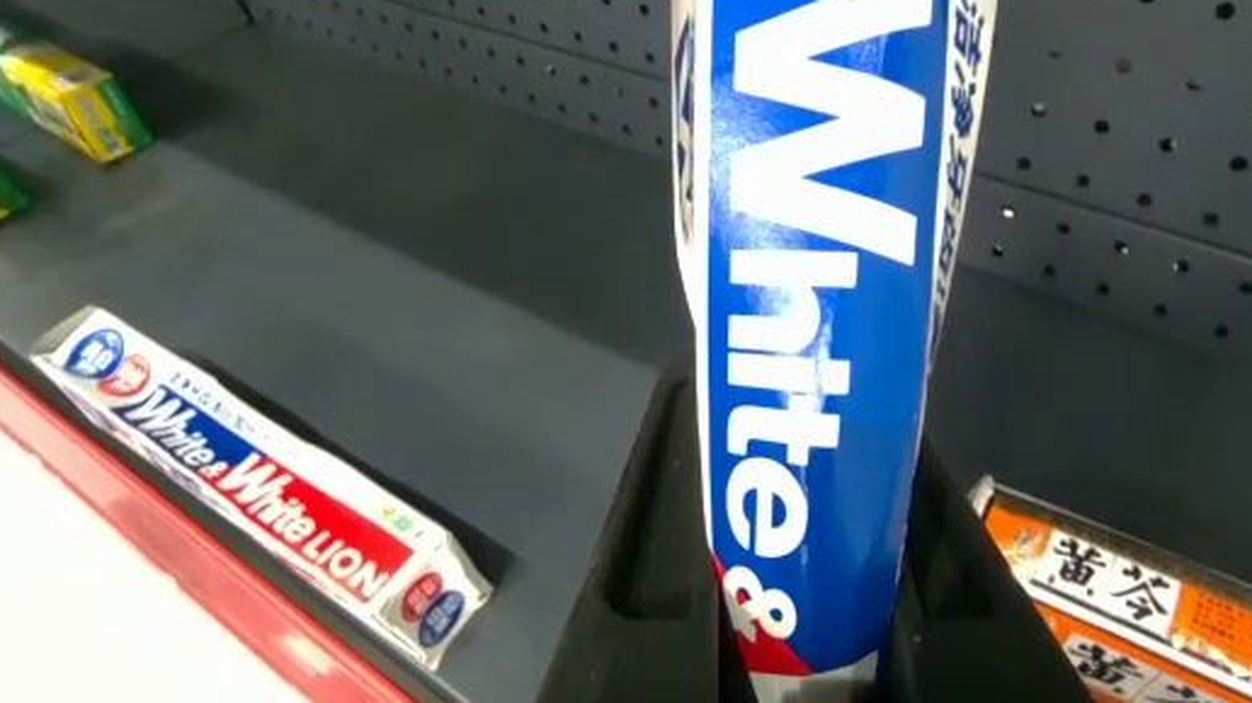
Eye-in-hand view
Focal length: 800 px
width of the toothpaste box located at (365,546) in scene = 3.5 centimeters
